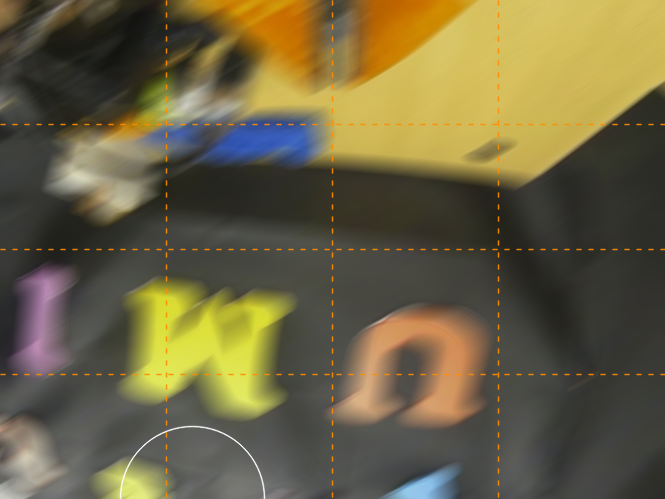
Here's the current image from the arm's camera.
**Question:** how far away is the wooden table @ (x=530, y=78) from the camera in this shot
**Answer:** 368 mm

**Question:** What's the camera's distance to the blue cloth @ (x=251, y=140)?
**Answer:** 640 mm

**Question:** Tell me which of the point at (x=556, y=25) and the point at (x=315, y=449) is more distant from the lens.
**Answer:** the point at (x=315, y=449)

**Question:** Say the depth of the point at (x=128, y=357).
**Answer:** 768 mm

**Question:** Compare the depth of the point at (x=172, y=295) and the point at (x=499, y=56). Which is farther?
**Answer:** the point at (x=172, y=295)

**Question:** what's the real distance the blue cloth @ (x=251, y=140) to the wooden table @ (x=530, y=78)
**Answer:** 470 mm

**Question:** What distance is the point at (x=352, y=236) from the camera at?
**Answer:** 762 mm

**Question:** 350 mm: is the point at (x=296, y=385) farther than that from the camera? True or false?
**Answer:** true

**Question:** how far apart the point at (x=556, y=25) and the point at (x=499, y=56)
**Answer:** 89 mm

